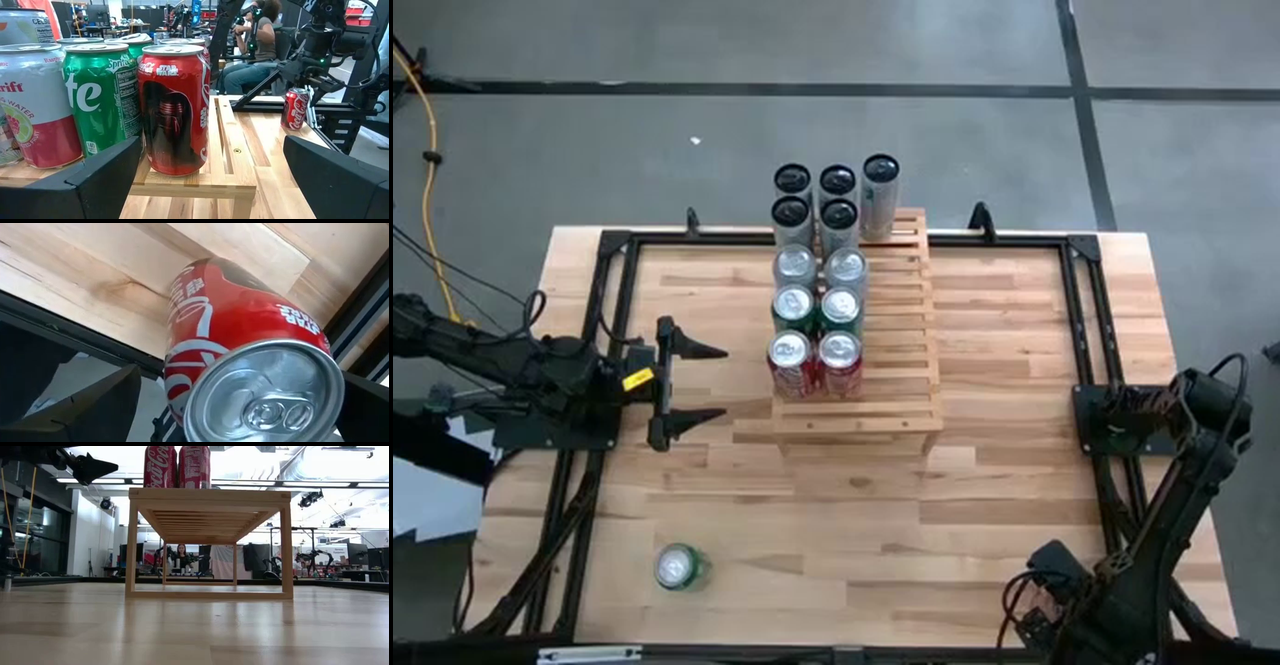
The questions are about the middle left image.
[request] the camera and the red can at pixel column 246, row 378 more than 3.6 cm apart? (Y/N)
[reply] Y
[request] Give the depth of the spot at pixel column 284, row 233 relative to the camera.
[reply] ~17.6 cm
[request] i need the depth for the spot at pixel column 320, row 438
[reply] ~8.7 cm
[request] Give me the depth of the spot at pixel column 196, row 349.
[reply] ~7.9 cm
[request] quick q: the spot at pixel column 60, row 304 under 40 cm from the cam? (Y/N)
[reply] Y
